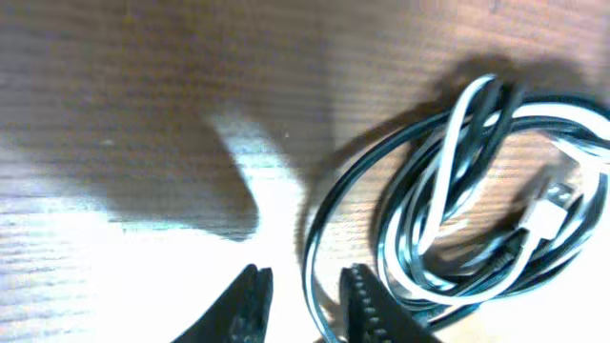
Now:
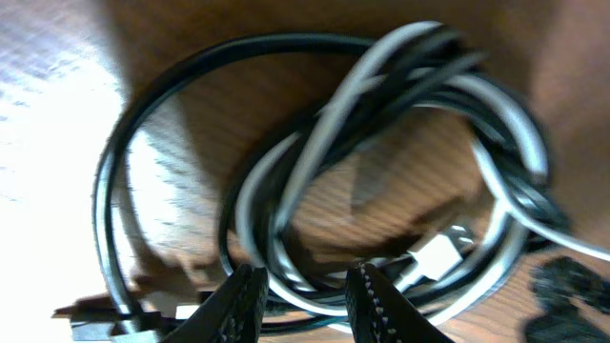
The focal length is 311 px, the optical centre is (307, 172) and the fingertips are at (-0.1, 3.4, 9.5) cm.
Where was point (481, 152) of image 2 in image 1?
[558, 141]
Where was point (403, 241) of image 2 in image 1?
[512, 217]
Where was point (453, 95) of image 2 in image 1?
[522, 121]
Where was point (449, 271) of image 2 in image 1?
[561, 226]
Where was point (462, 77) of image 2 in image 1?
[522, 107]
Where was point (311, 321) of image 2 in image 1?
[458, 312]
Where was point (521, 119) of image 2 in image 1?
[582, 111]
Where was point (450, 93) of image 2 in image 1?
[520, 121]
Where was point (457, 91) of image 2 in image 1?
[524, 118]
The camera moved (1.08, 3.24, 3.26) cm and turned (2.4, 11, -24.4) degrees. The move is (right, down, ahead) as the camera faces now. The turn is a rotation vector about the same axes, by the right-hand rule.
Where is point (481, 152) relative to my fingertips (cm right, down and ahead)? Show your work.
Match in image 1: (558, 141)
Lens distortion: small
With the camera's turn undone = (558, 141) rotated by (-2.4, -11, 24.4) degrees = (463, 239)
Parallax in y = 239 − 152 = 87 px
Pixels from centre = 239 − 172 = 67 px
Depth = (focal length × move down − pixels from centre × move ahead) / parallax = (311 × 3.24 − 67 × 3.26) / 87 = (1007.64 − 218.42) / 87 = 789.22 / 87 = 9.1 cm
Right of the camera = (x − centre x) × depth / focal length = (481 − 307) × 9.1 / 311 = 5.1 cm
Down from the camera = (y − centre y) × depth / focal length = (152 − 172) × 9.1 / 311 = -0.6 cm
From the fingertips = (right, down, depth) − fingertips = (5.1, -0.6, 9.1) − (-0.1, 3.4, 9.5) = (5.2, -4.0, -0.4) cm
Between the fingers? no
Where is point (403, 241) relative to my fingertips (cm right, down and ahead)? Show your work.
Match in image 1: (512, 217)
Lens distortion: small
With the camera's turn undone = (512, 217) rotated by (-2.4, -11, 24.4) degrees = (403, 288)
Parallax in y = 288 − 241 = 47 px
Pixels from centre = 288 − 172 = 116 px
Depth = (focal length × move down − pixels from centre × move ahead) / parallax = (311 × 3.24 − 116 × 3.26) / 47 = (1007.64 − 378.16) / 47 = 629.48 / 47 = 13.4 cm
Right of the camera = (x − centre x) × depth / focal length = (403 − 307) × 13.4 / 311 = 4.1 cm
Down from the camera = (y − centre y) × depth / focal length = (241 − 172) × 13.4 / 311 = 3.0 cm
From the fingertips = (right, down, depth) − fingertips = (4.1, 3.0, 13.4) − (-0.1, 3.4, 9.5) = (4.2, -0.4, 3.9) cm
Between the fingers? no
